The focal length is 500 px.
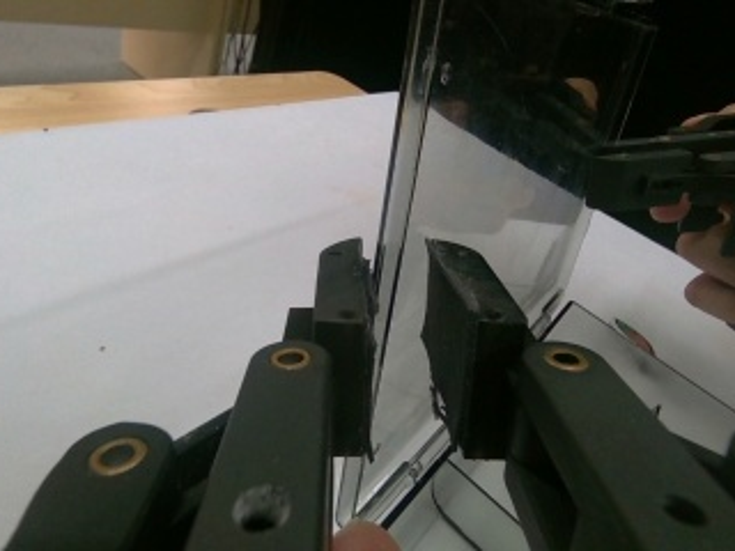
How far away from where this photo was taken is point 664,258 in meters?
0.48

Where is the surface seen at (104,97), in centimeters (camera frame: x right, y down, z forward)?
(-21.2, -14.4, 39.1)

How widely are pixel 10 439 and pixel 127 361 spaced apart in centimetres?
4.7

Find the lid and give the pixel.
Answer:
(499,148)

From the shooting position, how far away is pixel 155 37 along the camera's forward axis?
1575mm

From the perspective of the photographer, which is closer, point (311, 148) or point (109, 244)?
point (109, 244)

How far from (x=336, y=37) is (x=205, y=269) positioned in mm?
1178

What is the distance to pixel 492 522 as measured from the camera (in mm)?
193

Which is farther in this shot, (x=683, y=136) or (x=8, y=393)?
(x=683, y=136)

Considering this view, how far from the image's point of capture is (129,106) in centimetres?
39.4

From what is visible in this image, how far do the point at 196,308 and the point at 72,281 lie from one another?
0.180ft

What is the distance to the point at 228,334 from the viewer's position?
222mm

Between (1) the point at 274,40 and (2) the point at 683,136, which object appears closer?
(2) the point at 683,136

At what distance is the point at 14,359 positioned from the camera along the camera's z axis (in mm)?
176

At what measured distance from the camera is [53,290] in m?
0.21

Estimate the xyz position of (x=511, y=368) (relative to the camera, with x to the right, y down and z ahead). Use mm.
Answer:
(22, 15, 79)

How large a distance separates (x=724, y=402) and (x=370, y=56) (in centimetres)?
109.7

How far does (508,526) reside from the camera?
0.19m
